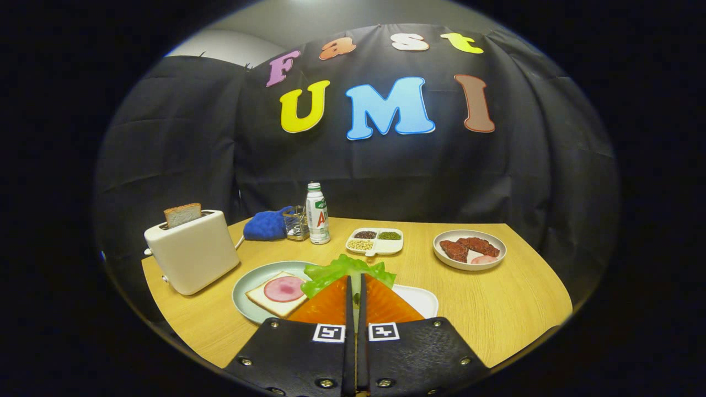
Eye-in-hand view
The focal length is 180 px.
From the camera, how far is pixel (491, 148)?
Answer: It's roughly 0.537 m from the lens.
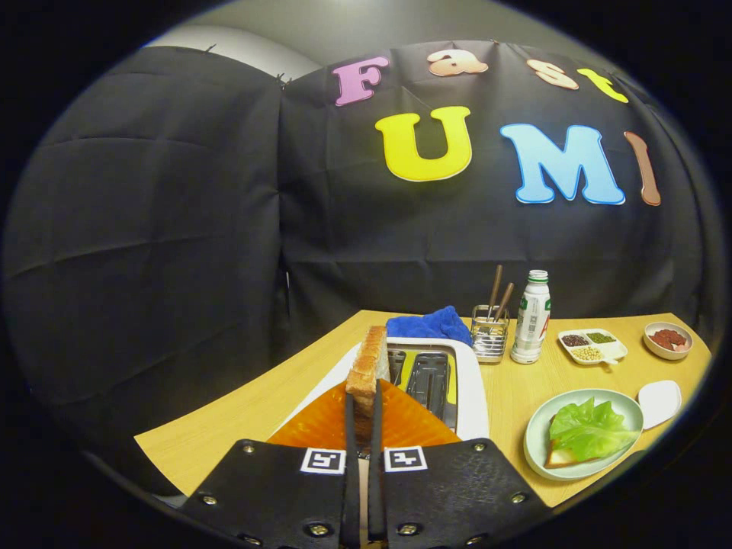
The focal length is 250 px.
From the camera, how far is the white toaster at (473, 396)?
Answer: It's roughly 0.135 m from the lens.
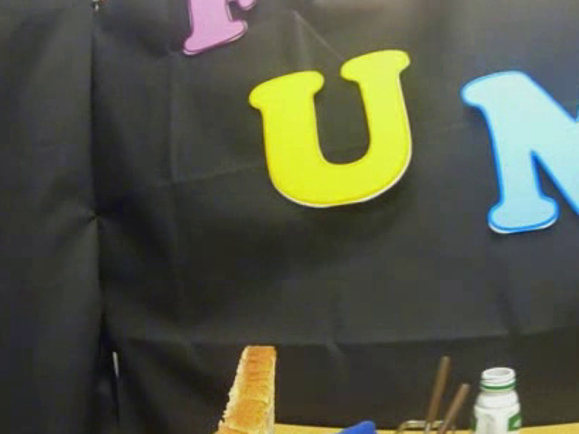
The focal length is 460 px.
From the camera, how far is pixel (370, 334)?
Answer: It's roughly 0.782 m from the lens.
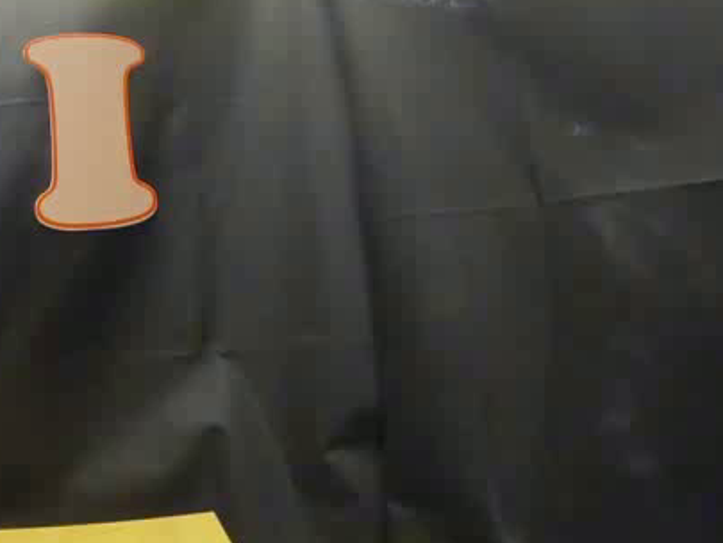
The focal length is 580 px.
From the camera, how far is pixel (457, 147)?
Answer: It's roughly 0.733 m from the lens.
